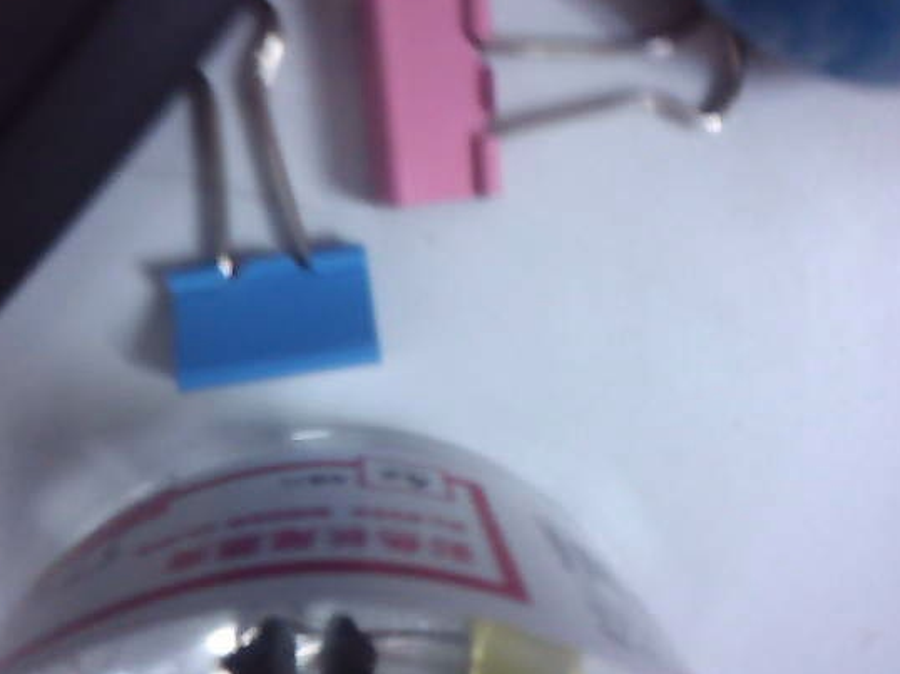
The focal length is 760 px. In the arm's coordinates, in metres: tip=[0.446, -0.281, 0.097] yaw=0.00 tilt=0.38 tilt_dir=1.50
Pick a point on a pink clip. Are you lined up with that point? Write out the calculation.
Pink clip: at (424, 92)
Spot straight below the gripper: (319, 606)
Error right in the picture ≈ 0.012 m
Error up in the picture ≈ 0.067 m
Picture right, in the arm's axes = (cos(yaw), sin(yaw)) = (cos(0.00), sin(0.00)) = (1.000, 0.000)
Picture up, in the arm's axes = (-sin(yaw), cos(yaw)) = (0.000, 1.000)
Move = error right × picture right + error up × picture up = 0.012 × (1.000, 0.000) + 0.067 × (0.000, 1.000) = (0.012, 0.067) m
New position = tip + move = (0.446, -0.281) + (0.012, 0.067) = (0.458, -0.214) m
Distance to move = √(0.012² + 0.067²) = 0.068 m
Lined up (within 0.02 m)? 0.068 ≥ 0.02, so no
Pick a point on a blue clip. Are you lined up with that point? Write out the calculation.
Blue clip: at (276, 313)
Spot straight below the gripper: (319, 606)
Error right in the picture ≈ -0.005 m
Error up in the picture ≈ 0.041 m
Picture right, in the arm's axes = (cos(yaw), sin(yaw)) = (cos(0.00), sin(0.00)) = (1.000, 0.000)
Picture up, in the arm's axes = (-sin(yaw), cos(yaw)) = (0.000, 1.000)
Move = error right × picture right + error up × picture up = -0.005 × (1.000, 0.000) + 0.041 × (0.000, 1.000) = (-0.005, 0.041) m
New position = tip + move = (0.446, -0.281) + (-0.005, 0.041) = (0.441, -0.240) m
Distance to move = √((-0.005)² + 0.041²) = 0.041 m
Lined up (within 0.02 m)? 0.041 ≥ 0.02, so no
